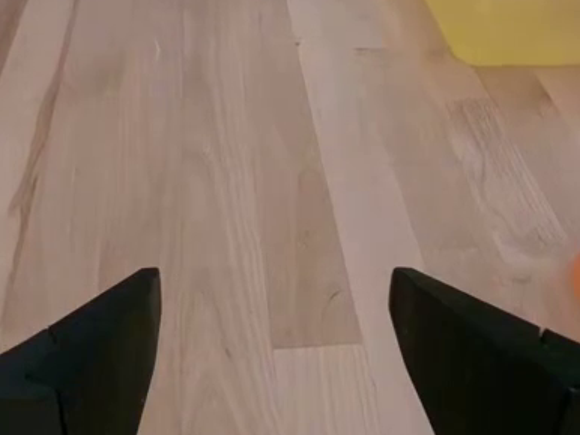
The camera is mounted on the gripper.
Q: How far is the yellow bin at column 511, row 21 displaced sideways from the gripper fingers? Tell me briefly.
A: Looks like 198 millimetres right.
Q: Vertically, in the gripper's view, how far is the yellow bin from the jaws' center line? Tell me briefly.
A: 55 millimetres up.
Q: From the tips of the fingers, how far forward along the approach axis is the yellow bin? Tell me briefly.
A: Roughly 285 millimetres.
